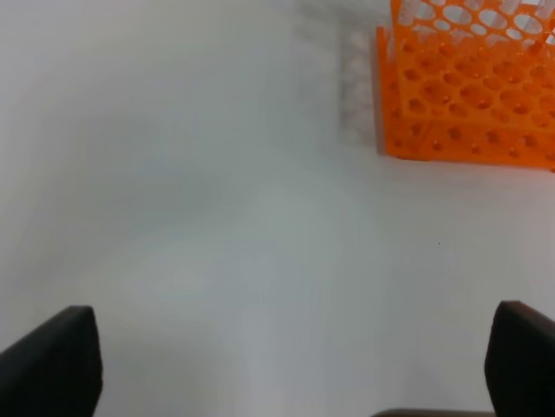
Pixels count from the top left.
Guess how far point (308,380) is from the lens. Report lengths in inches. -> 14.5
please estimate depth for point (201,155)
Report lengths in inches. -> 18.0
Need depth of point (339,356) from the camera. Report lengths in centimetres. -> 37.8
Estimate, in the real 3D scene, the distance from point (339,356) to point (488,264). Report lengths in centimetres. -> 15.4
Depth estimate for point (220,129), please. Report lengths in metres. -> 0.473
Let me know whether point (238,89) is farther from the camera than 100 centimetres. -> No
